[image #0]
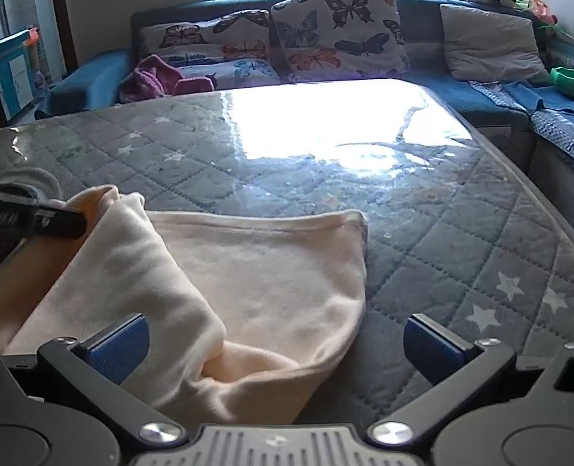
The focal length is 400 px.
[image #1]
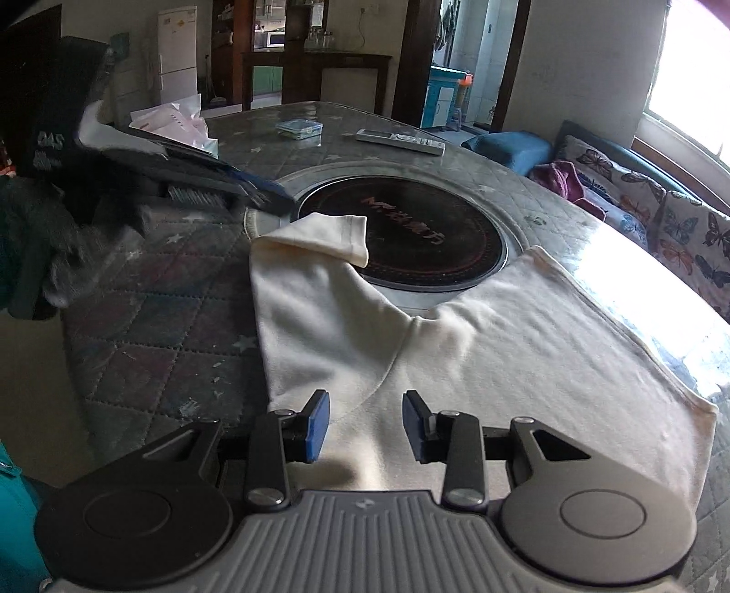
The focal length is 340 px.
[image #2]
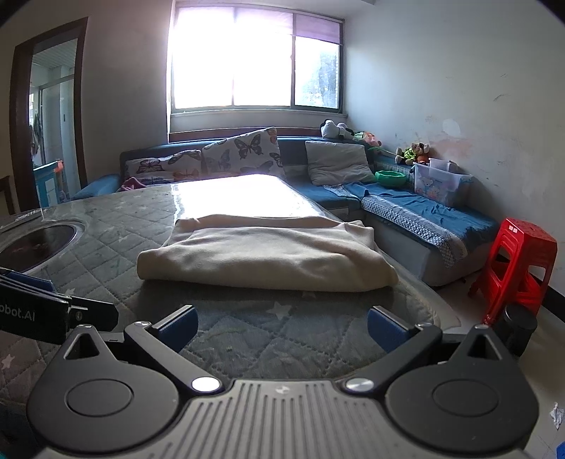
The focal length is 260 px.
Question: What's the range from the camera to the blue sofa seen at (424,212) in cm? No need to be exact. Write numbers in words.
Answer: one hundred forty-six centimetres

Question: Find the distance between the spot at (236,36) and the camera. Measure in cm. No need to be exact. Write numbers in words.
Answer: two hundred twenty-three centimetres

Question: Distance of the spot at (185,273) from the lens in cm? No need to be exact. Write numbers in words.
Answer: twenty-seven centimetres

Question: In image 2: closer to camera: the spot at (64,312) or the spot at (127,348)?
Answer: the spot at (127,348)

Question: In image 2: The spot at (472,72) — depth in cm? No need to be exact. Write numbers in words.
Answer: one hundred twenty-five centimetres

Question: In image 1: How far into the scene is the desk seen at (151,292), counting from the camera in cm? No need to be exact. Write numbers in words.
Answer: twenty-four centimetres

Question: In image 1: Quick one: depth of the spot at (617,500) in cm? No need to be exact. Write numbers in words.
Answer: five centimetres

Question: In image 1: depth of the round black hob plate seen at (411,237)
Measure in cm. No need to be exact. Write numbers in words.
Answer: thirty-four centimetres

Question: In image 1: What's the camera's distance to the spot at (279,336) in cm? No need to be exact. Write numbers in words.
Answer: twenty-one centimetres

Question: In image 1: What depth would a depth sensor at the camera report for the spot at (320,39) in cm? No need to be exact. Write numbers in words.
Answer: one hundred ninety-three centimetres

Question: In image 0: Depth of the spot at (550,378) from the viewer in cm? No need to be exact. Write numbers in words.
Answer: six centimetres

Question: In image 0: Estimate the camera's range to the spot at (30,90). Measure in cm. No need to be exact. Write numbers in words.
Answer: two hundred eighty-five centimetres

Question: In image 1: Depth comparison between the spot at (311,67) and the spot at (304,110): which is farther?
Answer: the spot at (311,67)

